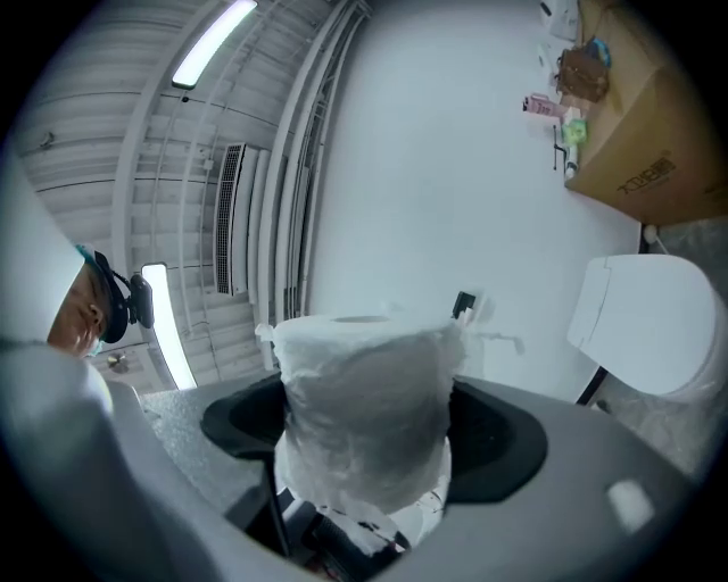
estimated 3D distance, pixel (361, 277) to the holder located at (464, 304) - 86 centimeters.
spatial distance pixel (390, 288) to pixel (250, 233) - 137 centimeters.
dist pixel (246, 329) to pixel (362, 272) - 167 centimeters.
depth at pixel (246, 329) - 190 centimeters.
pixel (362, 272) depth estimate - 149 centimeters.
